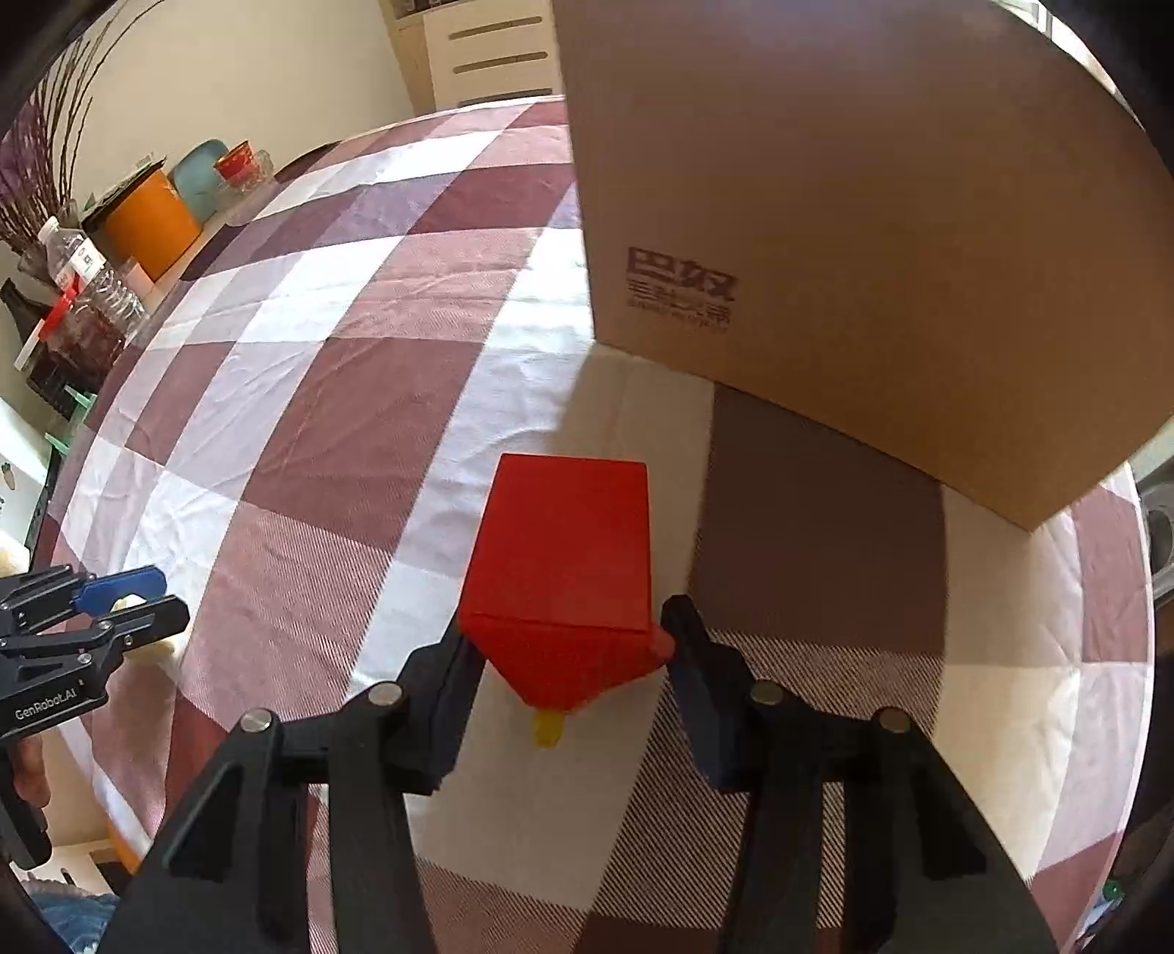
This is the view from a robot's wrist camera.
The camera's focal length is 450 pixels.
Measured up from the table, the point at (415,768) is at 7.0 cm.
